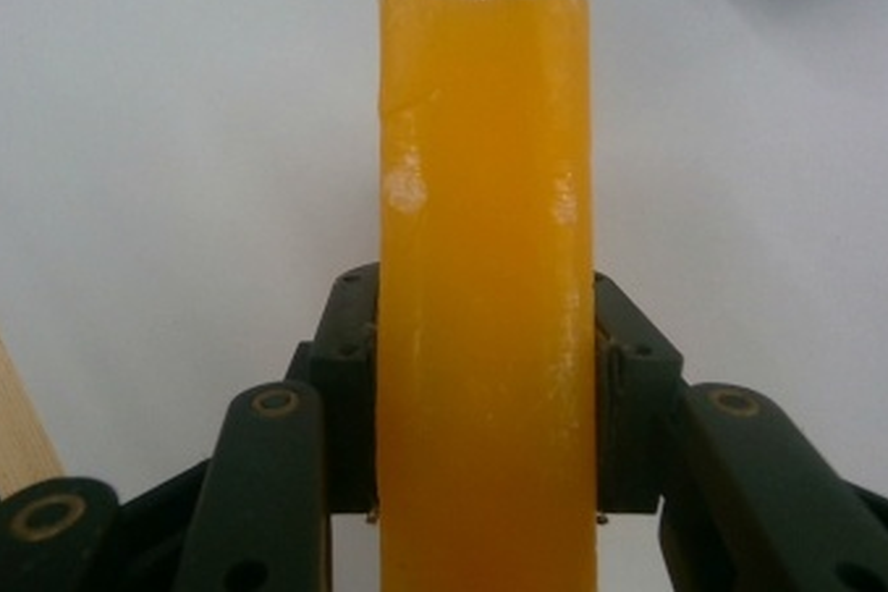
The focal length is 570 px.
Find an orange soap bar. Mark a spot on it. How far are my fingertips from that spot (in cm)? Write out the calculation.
Where the fingertips would meet: at (465, 321), depth: about 11.2 cm
Orange soap bar: at (485, 396), depth: about 7.7 cm
Ahead = object depth - fingertip depth = 7.7 - 11.2 = -3.5 cm
Right of the fingertips: about 0.0 cm
Down from the fingertips: about 0.8 cm
Straight-line distance = sqrt(ahead^2 + right^2 + down^2) = sqrt((-3.5)^2 + 0.0^2 + 0.8^2) = 3.6 cm
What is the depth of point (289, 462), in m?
0.061
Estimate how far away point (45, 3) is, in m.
0.185
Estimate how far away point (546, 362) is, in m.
0.077
